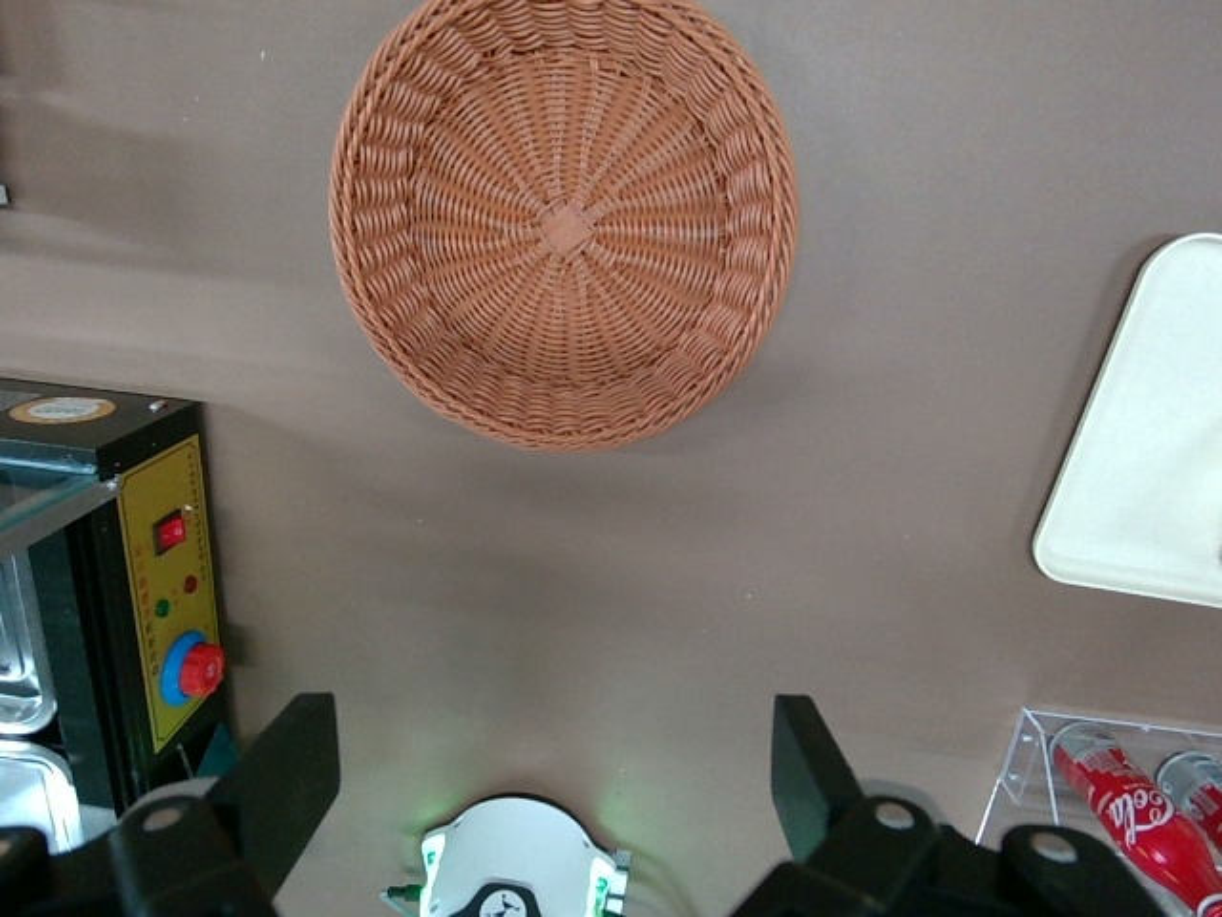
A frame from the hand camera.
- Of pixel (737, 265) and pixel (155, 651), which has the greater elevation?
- pixel (155, 651)
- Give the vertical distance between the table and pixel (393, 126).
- 3.2 cm
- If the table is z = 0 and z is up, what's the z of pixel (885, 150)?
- 0.0 cm
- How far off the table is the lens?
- 53.6 cm
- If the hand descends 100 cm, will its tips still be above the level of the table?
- no
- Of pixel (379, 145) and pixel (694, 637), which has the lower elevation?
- pixel (694, 637)
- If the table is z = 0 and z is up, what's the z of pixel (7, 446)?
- 12.6 cm
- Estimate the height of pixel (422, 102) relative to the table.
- 2.1 cm
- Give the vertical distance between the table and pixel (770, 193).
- 4.5 cm
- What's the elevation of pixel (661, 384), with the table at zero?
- 3.0 cm
